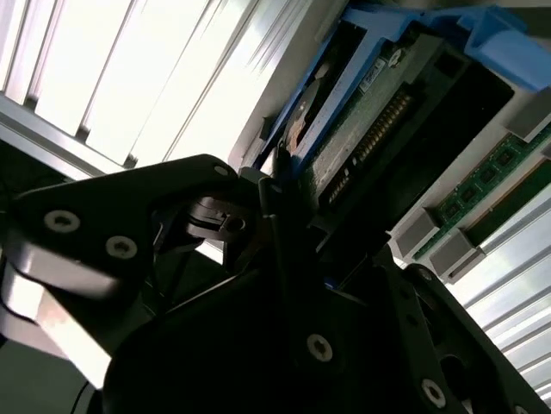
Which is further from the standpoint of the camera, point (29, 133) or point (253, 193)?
point (29, 133)

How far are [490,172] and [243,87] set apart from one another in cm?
18.0

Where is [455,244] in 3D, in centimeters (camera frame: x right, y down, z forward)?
(14.3, 3.1, 26.8)

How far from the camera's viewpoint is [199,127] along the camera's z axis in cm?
24.9

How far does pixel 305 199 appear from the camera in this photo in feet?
0.402

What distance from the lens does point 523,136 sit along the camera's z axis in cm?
21.6

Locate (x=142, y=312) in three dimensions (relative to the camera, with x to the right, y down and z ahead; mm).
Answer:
(-27, 22, 70)

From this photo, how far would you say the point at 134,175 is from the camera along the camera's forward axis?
0.296 feet

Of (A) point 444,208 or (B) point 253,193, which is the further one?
(A) point 444,208

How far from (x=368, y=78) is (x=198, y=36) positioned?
145mm

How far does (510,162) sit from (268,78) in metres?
0.170

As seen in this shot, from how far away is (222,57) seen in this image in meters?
0.224

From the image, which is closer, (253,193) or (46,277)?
(46,277)

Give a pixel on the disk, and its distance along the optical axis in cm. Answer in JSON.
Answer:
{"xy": [370, 96], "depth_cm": 11.0}

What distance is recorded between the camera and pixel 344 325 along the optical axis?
82mm

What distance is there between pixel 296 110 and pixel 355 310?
12.6cm

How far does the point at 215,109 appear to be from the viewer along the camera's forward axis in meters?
0.241

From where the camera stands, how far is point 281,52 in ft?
0.715
